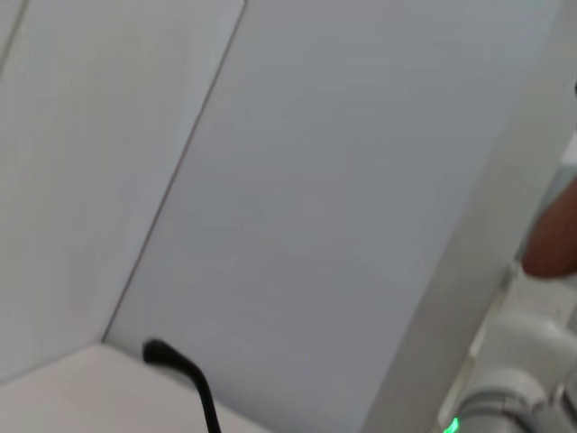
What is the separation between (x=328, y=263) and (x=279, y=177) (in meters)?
0.133

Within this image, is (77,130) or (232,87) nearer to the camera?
(77,130)

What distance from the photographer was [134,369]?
74.0 cm

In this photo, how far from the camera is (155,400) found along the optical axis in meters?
0.685

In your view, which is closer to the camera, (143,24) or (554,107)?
(143,24)

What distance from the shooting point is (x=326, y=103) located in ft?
2.353

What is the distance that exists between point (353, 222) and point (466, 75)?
0.758ft

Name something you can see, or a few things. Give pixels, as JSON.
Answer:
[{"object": "black cable", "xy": [200, 379]}]

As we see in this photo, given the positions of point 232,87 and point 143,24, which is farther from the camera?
point 232,87

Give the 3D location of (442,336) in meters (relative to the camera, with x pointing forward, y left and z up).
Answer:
(0.896, -0.259, -0.190)

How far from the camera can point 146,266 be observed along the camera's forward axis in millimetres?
762

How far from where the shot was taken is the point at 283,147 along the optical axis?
0.729 m

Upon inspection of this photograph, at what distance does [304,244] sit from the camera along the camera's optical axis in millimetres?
730

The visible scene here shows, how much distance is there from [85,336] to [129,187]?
0.216 metres

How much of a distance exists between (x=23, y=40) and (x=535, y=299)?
4.203 feet

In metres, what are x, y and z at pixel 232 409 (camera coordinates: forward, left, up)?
(0.751, 0.068, -0.260)

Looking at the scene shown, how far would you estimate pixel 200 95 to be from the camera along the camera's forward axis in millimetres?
723

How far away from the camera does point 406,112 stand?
2.309 ft
